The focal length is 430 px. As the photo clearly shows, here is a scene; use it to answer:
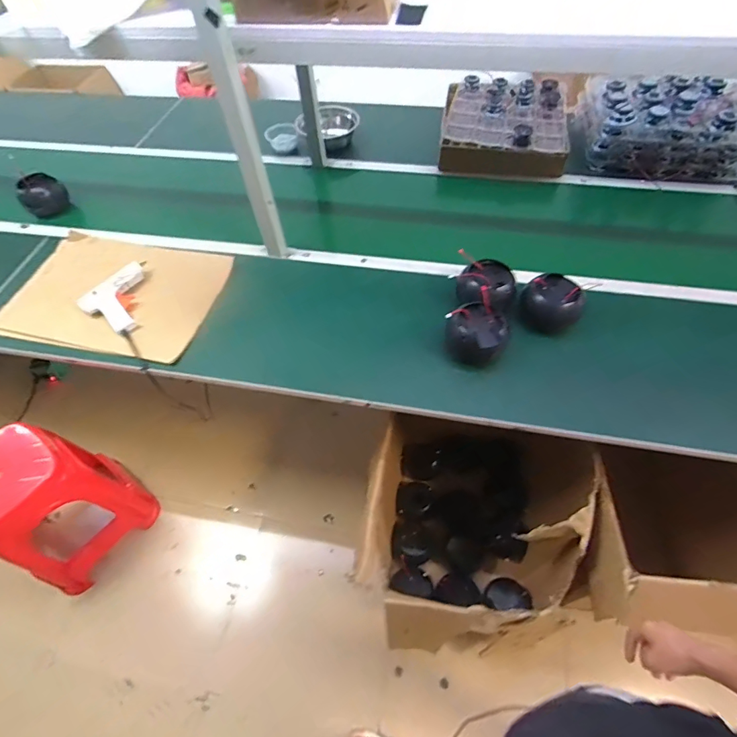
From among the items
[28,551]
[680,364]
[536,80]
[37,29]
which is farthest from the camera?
[536,80]

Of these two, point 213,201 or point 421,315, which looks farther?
point 213,201

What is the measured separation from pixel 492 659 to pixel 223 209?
1603 mm

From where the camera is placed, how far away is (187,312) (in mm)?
1060

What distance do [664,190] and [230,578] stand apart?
176.2cm

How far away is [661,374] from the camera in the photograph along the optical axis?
3.313ft

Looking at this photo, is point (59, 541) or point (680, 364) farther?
point (59, 541)

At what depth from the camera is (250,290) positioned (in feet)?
3.935

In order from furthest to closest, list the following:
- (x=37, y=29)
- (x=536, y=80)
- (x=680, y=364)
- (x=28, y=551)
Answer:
(x=536, y=80) → (x=28, y=551) → (x=680, y=364) → (x=37, y=29)

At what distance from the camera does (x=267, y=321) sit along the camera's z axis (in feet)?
4.085

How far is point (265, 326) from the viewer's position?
1250 mm

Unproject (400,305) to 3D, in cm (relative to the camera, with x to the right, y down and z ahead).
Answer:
(8.4, -16.7, 112.6)

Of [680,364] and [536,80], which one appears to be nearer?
[680,364]

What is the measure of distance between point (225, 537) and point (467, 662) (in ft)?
2.724

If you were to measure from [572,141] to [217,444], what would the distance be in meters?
1.591

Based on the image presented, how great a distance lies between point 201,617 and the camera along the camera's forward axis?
4.348 feet

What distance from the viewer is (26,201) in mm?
1267

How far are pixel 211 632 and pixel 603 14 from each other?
2162 millimetres

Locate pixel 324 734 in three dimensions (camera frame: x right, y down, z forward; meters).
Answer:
(-0.120, 1.000, 1.171)

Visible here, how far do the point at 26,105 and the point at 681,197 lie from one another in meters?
2.844

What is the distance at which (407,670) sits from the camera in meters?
1.229

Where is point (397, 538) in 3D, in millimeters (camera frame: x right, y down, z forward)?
(89, 532, 1340)

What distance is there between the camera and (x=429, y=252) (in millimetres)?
1558
